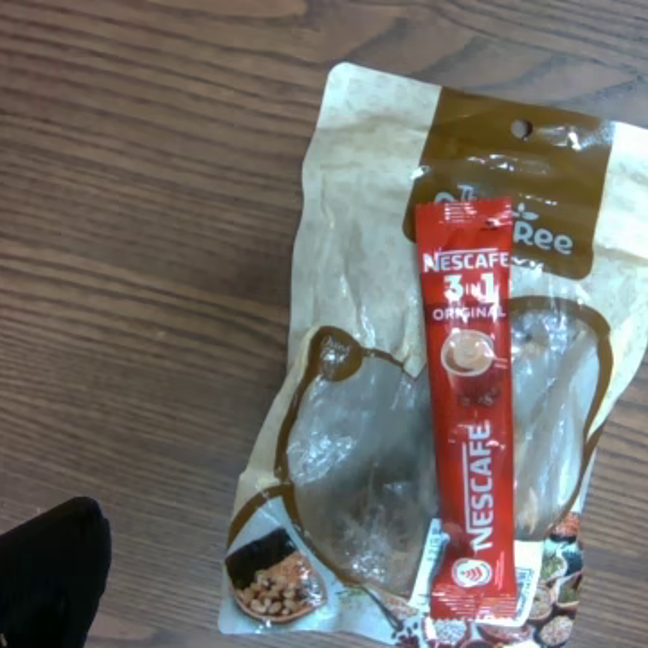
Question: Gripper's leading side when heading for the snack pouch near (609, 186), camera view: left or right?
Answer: right

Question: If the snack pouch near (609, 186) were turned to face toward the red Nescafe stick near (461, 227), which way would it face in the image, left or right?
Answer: left

